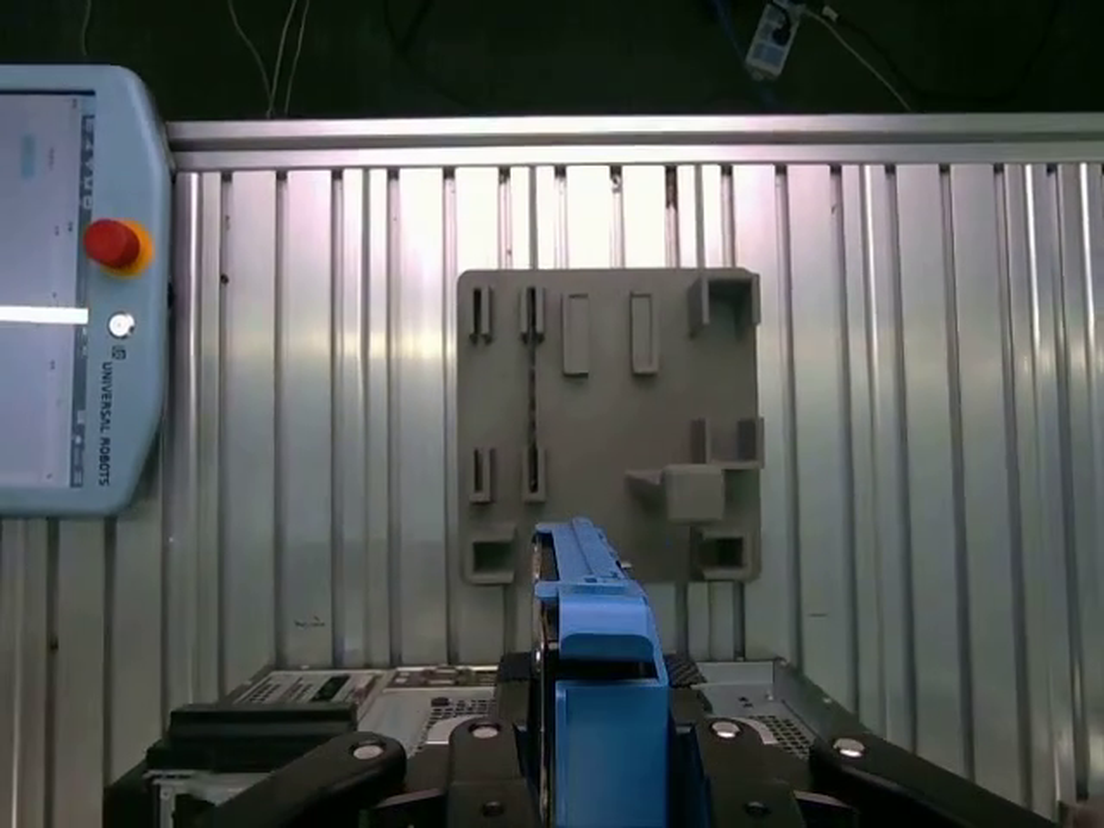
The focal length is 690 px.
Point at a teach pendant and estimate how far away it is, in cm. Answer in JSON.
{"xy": [69, 292], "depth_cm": 44.7}
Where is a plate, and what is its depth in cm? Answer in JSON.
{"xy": [606, 414], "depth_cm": 47.3}
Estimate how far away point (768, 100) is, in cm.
134.3
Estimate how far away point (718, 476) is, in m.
0.335
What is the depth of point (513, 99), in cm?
134.9
